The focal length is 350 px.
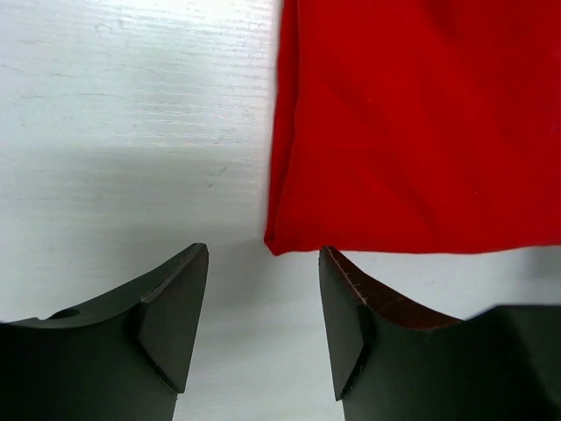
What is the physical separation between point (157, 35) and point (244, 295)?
0.14 m

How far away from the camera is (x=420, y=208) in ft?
0.69

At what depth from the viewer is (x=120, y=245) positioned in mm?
170

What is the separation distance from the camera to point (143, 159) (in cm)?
15.9

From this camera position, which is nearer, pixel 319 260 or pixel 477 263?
pixel 319 260

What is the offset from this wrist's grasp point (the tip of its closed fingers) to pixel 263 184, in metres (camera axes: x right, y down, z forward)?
(0.000, -0.032, 0.030)

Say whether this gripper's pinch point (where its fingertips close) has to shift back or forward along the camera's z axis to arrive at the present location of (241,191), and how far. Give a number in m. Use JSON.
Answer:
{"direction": "forward", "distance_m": 0.028}

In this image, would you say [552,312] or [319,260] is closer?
[552,312]

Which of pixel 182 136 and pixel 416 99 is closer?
pixel 182 136

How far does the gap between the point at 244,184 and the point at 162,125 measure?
48mm

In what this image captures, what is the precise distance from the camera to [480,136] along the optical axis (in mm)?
206

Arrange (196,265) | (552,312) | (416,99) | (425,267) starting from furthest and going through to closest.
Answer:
(425,267) → (416,99) → (196,265) → (552,312)

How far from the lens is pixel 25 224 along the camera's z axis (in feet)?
0.51

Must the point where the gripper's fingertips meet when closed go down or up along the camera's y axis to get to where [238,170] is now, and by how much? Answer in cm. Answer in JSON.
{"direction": "up", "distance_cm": 3.9}

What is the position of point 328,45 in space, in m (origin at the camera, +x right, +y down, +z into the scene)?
(0.026, -0.081, 0.163)

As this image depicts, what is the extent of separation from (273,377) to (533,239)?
20.8cm

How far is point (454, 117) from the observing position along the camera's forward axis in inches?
7.75

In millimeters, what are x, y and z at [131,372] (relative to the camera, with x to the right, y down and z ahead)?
(-30, 34, 73)

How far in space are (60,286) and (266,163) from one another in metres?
0.12

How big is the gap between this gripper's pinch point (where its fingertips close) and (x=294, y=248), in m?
0.05

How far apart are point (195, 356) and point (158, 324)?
5.10 inches

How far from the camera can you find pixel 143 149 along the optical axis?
158 millimetres

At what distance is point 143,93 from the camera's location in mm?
150

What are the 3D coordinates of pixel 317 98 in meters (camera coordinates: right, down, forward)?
(0.022, -0.057, 0.171)

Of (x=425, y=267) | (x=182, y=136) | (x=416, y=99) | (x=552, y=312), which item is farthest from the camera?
(x=425, y=267)

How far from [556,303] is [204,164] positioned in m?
0.31

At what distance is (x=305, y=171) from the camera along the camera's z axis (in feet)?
0.60
